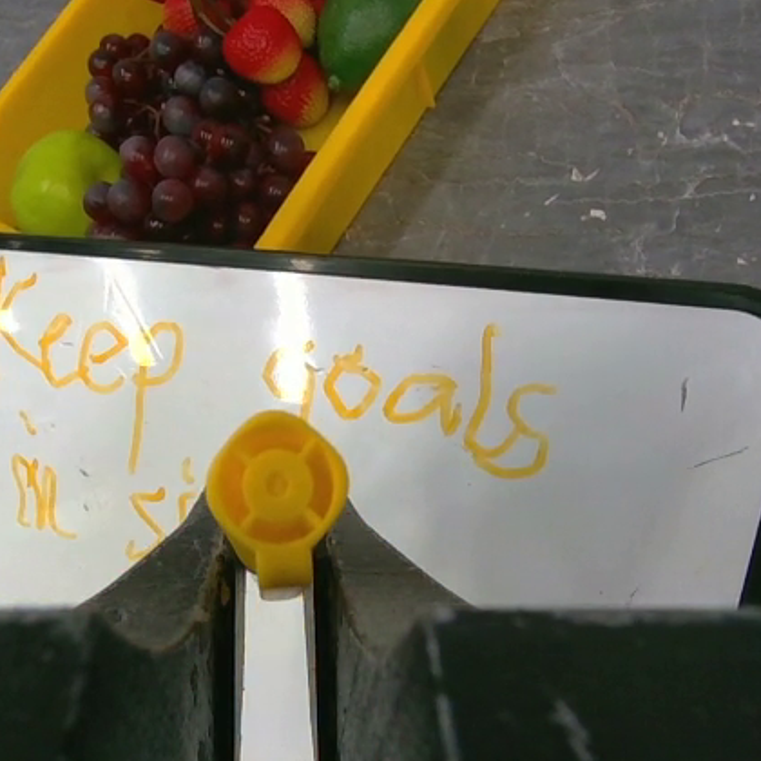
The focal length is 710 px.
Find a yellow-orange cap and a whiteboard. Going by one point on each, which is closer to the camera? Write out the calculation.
Yellow-orange cap: at (278, 477), depth: about 8.6 cm
Whiteboard: at (564, 441), depth: about 18.1 cm
Depths: 8.6 < 18.1
Closer: yellow-orange cap
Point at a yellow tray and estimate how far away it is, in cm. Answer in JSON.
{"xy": [363, 133], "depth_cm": 32.8}
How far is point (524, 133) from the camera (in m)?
0.365
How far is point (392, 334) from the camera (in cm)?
19.3
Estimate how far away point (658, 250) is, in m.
0.316
